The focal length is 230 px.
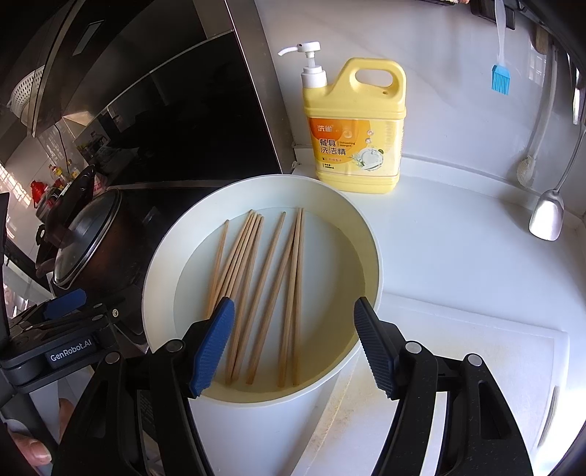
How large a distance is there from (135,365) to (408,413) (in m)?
0.093

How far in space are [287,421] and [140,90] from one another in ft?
1.947

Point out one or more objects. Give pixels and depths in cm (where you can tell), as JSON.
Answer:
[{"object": "yellow detergent bottle", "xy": [357, 128], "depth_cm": 25.7}, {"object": "white bench", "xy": [457, 263], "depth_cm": 25.6}, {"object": "white basin", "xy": [370, 256], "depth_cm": 23.2}, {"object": "metal ladle", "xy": [547, 216]}, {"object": "blue brush", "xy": [500, 78]}]

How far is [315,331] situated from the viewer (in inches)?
9.21

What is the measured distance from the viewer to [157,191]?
0.535 meters

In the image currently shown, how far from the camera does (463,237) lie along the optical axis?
0.275m

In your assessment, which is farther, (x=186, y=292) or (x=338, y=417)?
(x=186, y=292)

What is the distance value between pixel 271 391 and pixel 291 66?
17.85 inches

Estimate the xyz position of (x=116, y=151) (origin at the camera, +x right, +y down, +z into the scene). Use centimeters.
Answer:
(-55.0, -30.4, 48.3)

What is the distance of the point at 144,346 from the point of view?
11.09 inches

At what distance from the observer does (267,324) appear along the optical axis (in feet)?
0.809

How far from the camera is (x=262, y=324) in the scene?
0.247 meters

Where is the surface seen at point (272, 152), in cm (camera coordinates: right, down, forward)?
(-3.7, -16.4, 35.5)

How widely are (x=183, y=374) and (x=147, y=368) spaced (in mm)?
16

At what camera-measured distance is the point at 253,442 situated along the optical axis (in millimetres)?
187

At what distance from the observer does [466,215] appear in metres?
0.294

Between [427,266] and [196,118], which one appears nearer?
[427,266]

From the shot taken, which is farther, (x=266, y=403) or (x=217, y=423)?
(x=217, y=423)
